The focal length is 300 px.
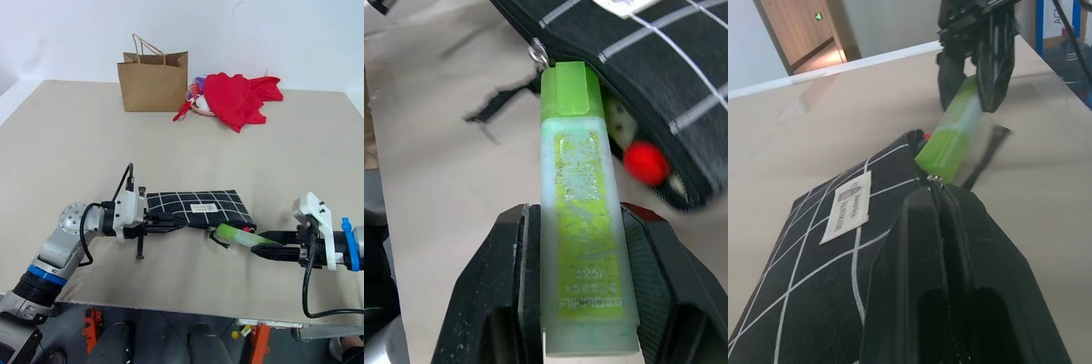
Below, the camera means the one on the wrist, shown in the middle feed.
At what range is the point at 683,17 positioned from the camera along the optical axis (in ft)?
0.434

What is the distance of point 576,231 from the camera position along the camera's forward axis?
0.270ft

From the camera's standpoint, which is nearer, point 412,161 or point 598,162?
point 598,162

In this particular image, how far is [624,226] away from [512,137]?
0.409 ft

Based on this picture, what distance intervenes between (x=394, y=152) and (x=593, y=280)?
0.660ft

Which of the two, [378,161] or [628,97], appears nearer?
[628,97]

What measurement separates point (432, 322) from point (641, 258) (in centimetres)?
13.1

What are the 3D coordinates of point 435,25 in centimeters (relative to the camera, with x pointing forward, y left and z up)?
(29.0, 10.8, 15.4)

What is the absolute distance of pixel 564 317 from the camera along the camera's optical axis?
0.073m

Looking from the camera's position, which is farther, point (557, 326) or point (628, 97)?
point (628, 97)

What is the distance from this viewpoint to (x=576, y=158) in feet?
0.321

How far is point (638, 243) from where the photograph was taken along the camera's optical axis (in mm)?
76

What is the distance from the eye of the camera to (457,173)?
0.196 meters

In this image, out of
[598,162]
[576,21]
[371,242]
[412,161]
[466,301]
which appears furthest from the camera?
[371,242]

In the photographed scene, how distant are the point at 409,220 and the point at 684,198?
0.531 feet

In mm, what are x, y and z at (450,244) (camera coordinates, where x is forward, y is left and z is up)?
(174, 56, -36)

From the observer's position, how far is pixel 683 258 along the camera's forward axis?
0.066 metres

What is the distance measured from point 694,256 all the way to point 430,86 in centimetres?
24.4

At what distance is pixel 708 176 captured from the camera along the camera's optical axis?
0.100 meters

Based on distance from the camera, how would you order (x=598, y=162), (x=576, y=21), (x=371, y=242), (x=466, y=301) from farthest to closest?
(x=371, y=242), (x=576, y=21), (x=598, y=162), (x=466, y=301)

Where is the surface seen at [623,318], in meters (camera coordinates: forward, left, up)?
(0.071, -0.019, -0.033)

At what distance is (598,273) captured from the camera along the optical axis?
0.076 metres

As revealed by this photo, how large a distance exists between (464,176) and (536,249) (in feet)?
0.427
